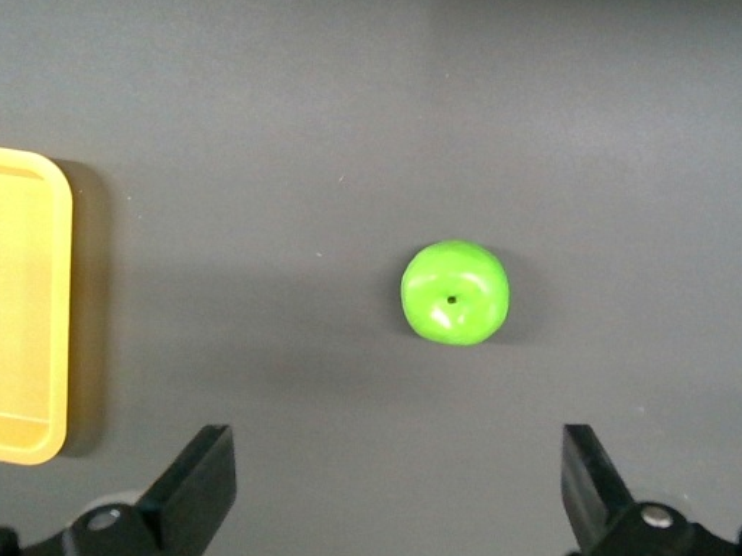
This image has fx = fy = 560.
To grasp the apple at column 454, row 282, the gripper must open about 74 millimetres.
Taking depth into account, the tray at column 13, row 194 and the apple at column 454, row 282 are 376 millimetres apart.
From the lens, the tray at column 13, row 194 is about 459 millimetres away.
